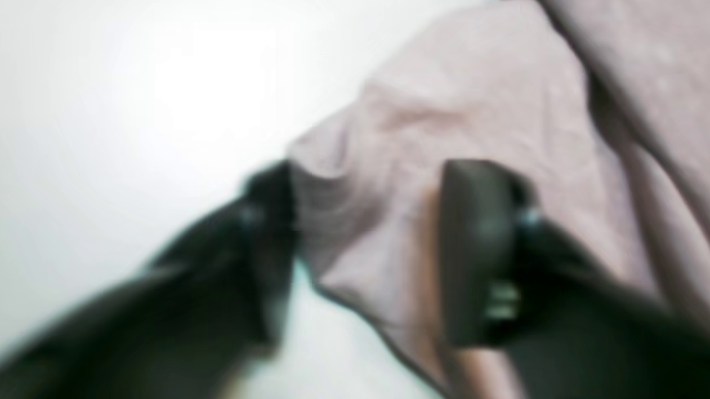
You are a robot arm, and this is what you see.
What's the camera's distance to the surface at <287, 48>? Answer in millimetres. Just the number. 120
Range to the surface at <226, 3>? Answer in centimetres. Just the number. 11.8
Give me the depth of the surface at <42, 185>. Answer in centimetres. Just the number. 10.2
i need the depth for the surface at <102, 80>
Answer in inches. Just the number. 4.3
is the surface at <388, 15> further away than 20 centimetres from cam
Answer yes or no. no
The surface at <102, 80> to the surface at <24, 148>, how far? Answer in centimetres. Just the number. 2.3
